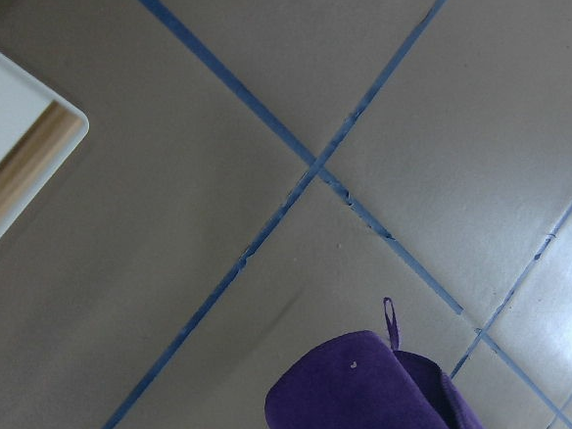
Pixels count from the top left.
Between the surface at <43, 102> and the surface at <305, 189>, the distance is 21.5 cm.
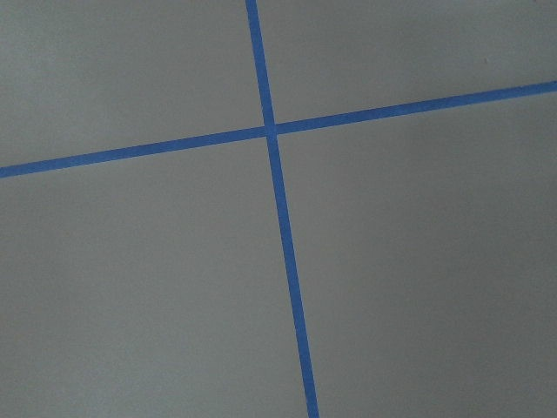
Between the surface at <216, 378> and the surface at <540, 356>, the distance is 30.2 cm.
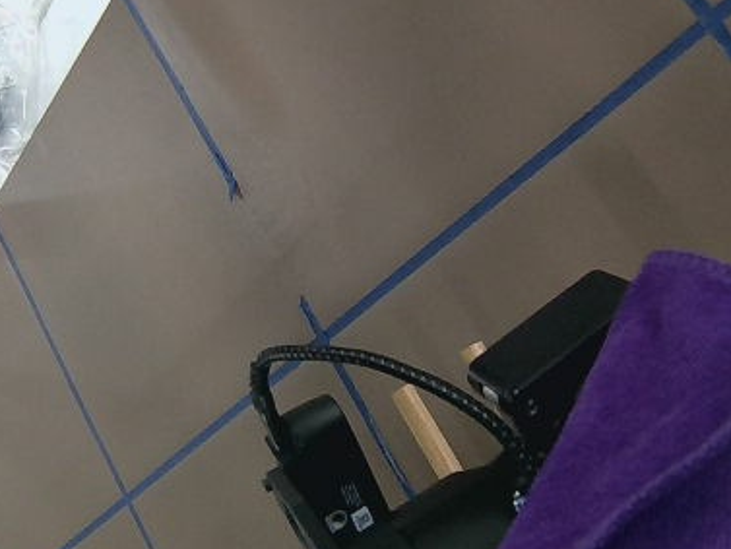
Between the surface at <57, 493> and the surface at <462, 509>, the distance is 94.2 cm.
